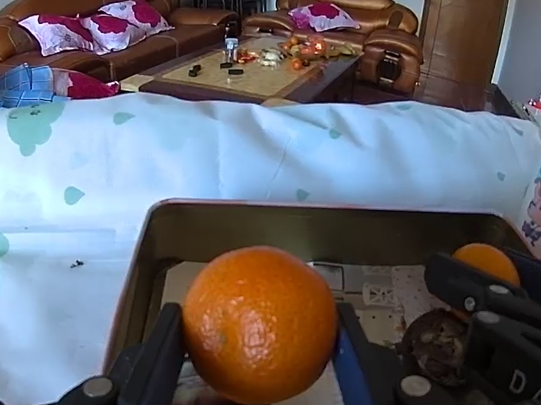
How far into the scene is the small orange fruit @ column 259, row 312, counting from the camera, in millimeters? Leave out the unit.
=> 96
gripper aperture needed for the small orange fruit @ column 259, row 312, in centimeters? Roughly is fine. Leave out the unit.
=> 4
